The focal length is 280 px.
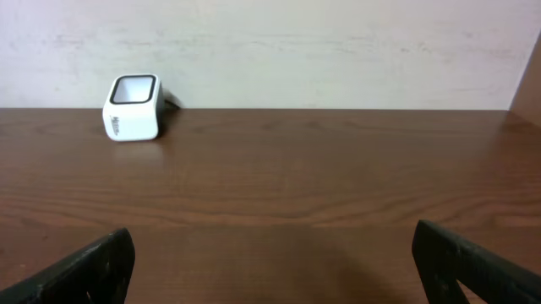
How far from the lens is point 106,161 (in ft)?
1.393

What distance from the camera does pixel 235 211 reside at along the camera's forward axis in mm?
333

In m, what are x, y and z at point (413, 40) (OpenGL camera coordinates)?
(0.277, 0.210, -0.516)

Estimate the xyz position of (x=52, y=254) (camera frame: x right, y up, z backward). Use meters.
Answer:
(-0.223, -0.108, -0.281)

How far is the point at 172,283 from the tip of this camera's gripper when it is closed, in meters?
0.201

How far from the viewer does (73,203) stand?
0.345m

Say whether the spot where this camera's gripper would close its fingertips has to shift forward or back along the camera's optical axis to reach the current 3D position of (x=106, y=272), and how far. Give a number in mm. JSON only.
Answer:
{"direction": "back", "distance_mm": 18}

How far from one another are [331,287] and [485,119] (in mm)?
525

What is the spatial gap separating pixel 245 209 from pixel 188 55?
1.170 feet

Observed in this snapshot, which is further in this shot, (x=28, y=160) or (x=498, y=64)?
(x=498, y=64)

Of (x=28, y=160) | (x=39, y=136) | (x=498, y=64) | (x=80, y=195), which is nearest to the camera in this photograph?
(x=80, y=195)

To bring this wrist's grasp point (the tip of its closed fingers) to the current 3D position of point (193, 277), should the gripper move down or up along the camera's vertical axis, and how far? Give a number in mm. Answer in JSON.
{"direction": "down", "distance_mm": 85}

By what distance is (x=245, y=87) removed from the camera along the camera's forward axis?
1.878 feet

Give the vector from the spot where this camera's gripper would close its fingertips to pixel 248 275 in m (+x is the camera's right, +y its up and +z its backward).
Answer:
(-0.019, -0.084, -0.165)

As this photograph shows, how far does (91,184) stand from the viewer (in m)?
0.378

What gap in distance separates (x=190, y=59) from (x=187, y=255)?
1.312 feet

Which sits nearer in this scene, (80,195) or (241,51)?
(80,195)

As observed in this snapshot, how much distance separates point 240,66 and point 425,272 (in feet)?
1.699

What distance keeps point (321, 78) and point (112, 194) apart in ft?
1.396

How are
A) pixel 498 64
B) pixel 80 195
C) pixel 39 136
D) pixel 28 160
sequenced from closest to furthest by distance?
pixel 80 195 < pixel 28 160 < pixel 39 136 < pixel 498 64

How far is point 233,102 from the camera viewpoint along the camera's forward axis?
590 mm

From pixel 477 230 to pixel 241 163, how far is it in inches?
12.10

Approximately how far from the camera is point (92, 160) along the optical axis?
16.89 inches

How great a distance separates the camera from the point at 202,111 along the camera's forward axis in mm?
583

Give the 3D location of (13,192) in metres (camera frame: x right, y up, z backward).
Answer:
(-0.338, -0.056, -0.361)

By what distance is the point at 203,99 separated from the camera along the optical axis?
58.8 cm

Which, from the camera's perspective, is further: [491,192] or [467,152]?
[467,152]
